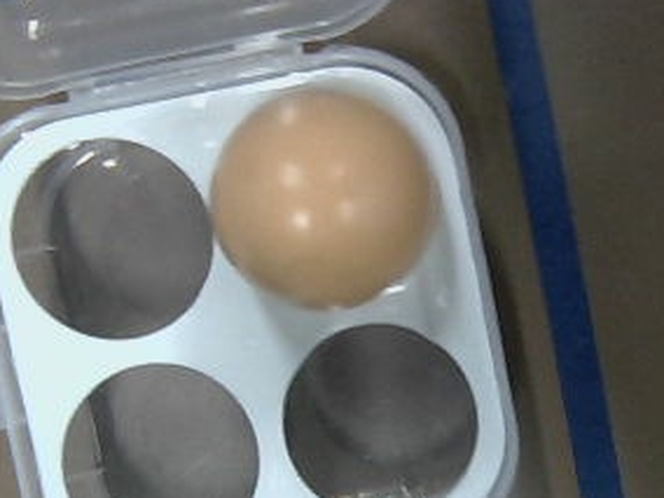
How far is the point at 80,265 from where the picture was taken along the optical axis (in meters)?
0.241

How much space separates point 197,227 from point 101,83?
0.121 ft

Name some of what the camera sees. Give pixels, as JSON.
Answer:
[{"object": "egg tray", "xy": [244, 351]}]

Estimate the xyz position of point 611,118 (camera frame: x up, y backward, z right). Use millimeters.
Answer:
(28, -231, 60)

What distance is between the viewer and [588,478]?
230 millimetres

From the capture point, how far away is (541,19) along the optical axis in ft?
0.766

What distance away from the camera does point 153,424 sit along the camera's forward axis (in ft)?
0.784

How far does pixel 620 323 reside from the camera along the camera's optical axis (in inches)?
9.01

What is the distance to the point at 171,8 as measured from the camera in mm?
241

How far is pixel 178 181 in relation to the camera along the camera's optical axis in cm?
24.1

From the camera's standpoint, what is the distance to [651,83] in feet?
0.757

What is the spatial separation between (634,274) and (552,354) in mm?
25

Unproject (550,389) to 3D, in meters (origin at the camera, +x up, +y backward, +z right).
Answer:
(-0.031, -0.232, 0.048)

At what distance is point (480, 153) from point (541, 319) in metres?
0.038

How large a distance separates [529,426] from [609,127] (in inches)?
2.63
